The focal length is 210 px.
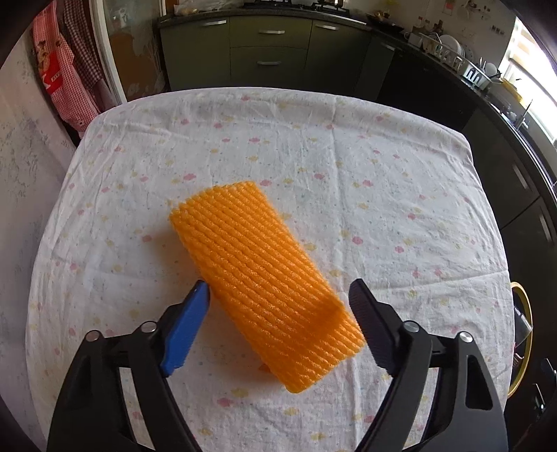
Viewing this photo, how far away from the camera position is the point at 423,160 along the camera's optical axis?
221mm

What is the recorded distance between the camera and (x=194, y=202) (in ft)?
0.423

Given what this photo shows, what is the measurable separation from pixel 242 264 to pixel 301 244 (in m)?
0.054

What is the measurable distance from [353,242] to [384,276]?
1.44 inches

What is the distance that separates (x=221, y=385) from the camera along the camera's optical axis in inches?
4.17

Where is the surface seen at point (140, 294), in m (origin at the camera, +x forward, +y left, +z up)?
(0.127, 0.098, -0.048)

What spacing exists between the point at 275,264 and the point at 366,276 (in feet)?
0.242

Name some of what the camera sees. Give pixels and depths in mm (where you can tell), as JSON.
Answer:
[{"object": "orange foam net sleeve", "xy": [258, 264]}, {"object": "flowered tablecloth", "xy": [348, 156], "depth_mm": 204}]

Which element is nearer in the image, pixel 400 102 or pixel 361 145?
pixel 361 145

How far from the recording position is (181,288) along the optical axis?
0.134 metres

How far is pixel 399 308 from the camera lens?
13.6 cm

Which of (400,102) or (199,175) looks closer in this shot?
(199,175)

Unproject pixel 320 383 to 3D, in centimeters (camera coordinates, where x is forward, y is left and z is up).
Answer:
(11.1, -2.9, -10.0)

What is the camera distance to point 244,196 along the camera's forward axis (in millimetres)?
143

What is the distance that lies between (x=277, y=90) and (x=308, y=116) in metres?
0.050

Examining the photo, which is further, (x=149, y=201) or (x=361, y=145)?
(x=361, y=145)

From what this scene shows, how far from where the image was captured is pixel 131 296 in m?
0.125

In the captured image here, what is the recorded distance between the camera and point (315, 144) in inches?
8.18
